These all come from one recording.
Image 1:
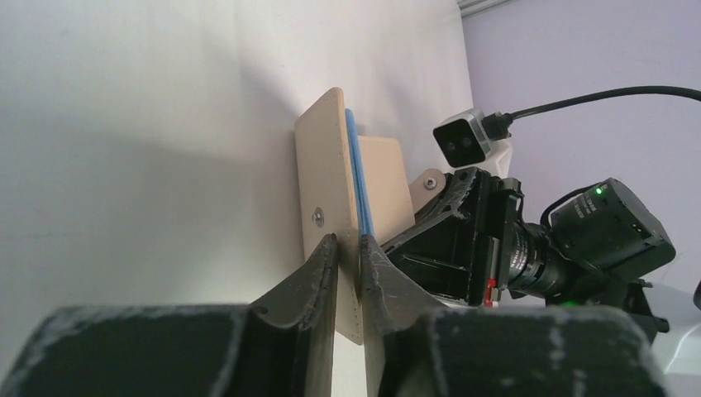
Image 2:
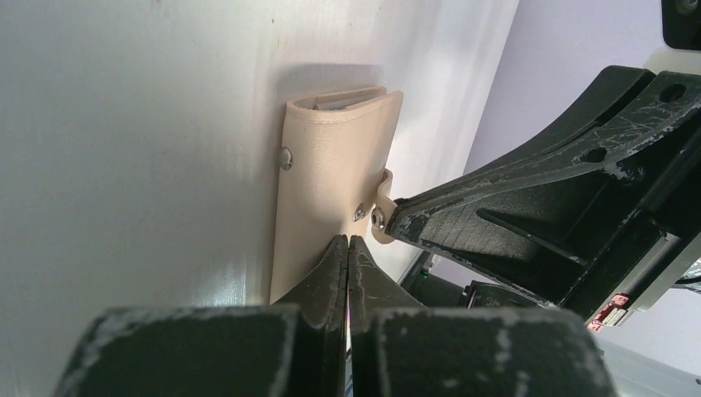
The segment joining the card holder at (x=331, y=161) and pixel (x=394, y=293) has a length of 5.1 centimetres.
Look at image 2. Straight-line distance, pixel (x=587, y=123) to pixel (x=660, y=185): 3.5 centimetres.
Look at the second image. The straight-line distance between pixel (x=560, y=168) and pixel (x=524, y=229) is 2.9 centimetres.
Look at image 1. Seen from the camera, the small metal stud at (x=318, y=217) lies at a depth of 16.9 centimetres.
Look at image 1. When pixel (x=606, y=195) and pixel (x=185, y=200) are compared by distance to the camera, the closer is pixel (x=185, y=200).
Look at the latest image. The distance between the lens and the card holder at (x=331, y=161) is 11.8 centimetres.
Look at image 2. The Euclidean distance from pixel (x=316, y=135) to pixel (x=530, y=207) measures 9.6 centimetres.
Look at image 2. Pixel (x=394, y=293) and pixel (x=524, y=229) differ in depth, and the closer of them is pixel (x=394, y=293).
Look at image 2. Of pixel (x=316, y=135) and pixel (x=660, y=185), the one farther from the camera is pixel (x=660, y=185).
